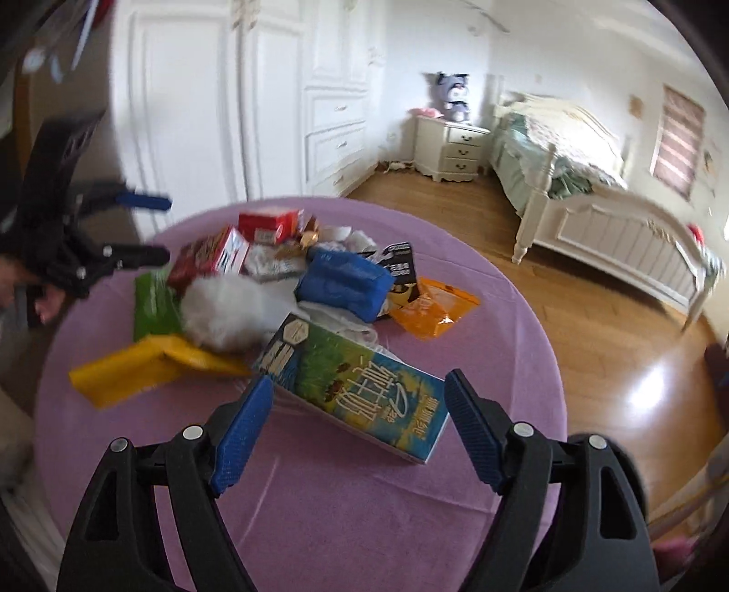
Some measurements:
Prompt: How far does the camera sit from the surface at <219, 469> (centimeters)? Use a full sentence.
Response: In this image, the depth of the surface at <219, 469> is roughly 6.1cm.

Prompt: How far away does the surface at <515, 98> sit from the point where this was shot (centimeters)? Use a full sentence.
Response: The surface at <515, 98> appears at a camera distance of 212.4cm.

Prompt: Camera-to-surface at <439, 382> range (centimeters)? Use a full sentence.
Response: The camera is separated from the surface at <439, 382> by 14.9cm.

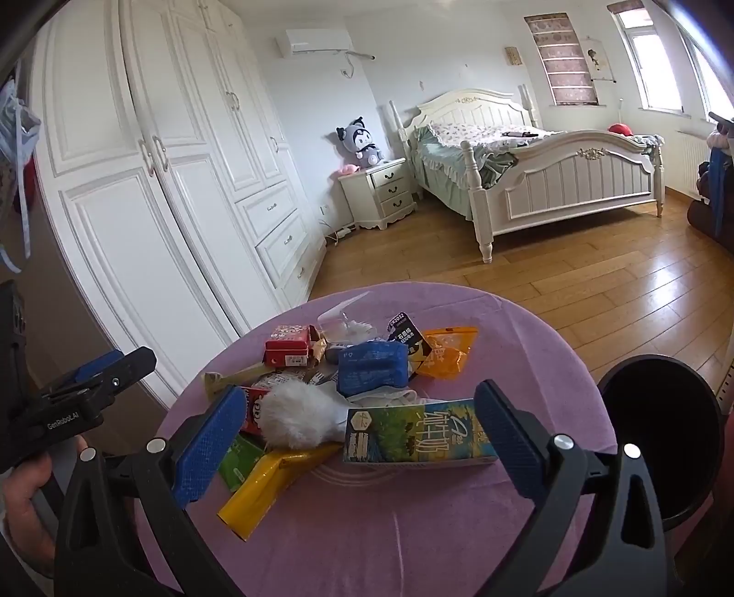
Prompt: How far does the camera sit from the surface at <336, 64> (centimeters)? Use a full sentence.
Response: In this image, the depth of the surface at <336, 64> is roughly 227.9cm.

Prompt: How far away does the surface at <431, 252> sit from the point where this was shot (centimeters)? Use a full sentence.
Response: The surface at <431, 252> appears at a camera distance of 186.0cm.

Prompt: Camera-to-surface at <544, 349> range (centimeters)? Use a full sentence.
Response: The camera is separated from the surface at <544, 349> by 24.6cm.

